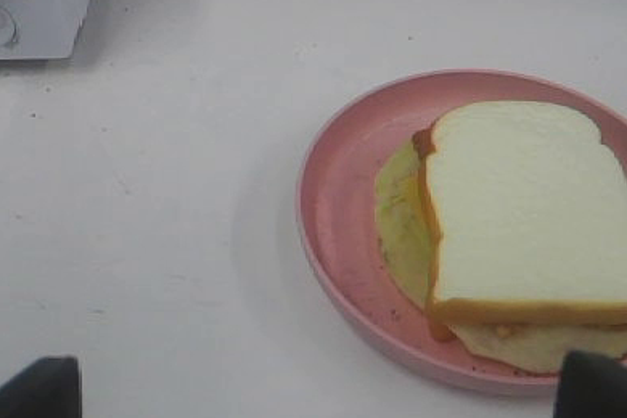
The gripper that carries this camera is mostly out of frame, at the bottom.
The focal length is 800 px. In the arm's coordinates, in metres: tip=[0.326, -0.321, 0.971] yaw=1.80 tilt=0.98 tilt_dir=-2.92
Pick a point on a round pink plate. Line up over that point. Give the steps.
Round pink plate: at (343, 209)
Spot straight below the gripper: below the picture
Gap right in the picture ≈ 0.024 m
Gap up in the picture ≈ 0.206 m
Picture right, in the arm's axes = (cos(yaw), sin(yaw)) = (cos(1.80), sin(1.80)) = (-0.227, 0.974)
Picture up, in the arm's axes = (-sin(yaw), cos(yaw)) = (-0.974, -0.227)
Move = gap right × picture right + gap up × picture up = 0.024 × (-0.227, 0.974) + 0.206 × (-0.974, -0.227) = (-0.206, -0.023) m
Goal = tip + move = (0.326, -0.321) + (-0.206, -0.023) = (0.120, -0.344) m
Length of the move = √((-0.206)² + (-0.023)²) = 0.207 m
Lined up to begin with (within 0.02 m)? 0.207 ≥ 0.02, so no
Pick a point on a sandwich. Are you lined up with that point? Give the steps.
Sandwich: at (534, 219)
Spot straight below the gripper: below the picture
Gap right in the picture ≈ 0.111 m
Gap up in the picture ≈ 0.168 m
Picture right, in the arm's axes = (cos(yaw), sin(yaw)) = (cos(1.80), sin(1.80)) = (-0.227, 0.974)
Picture up, in the arm's axes = (-sin(yaw), cos(yaw)) = (-0.974, -0.227)
Move = gap right × picture right + gap up × picture up = 0.111 × (-0.227, 0.974) + 0.168 × (-0.974, -0.227) = (-0.189, 0.070) m
Goal = tip + move = (0.326, -0.321) + (-0.189, 0.070) = (0.137, -0.251) m
Length of the move = √((-0.189)² + 0.070²) = 0.202 m
Lined up (within 0.02 m)? 0.202 ≥ 0.02, so no
